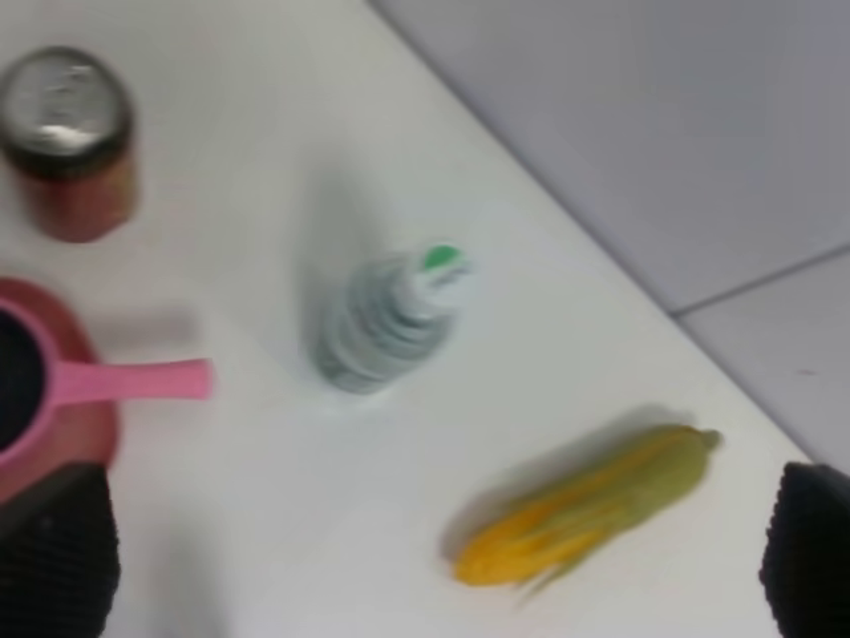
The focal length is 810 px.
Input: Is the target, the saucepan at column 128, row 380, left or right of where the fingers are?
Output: left
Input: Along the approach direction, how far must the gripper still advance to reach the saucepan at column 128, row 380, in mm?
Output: approximately 230 mm
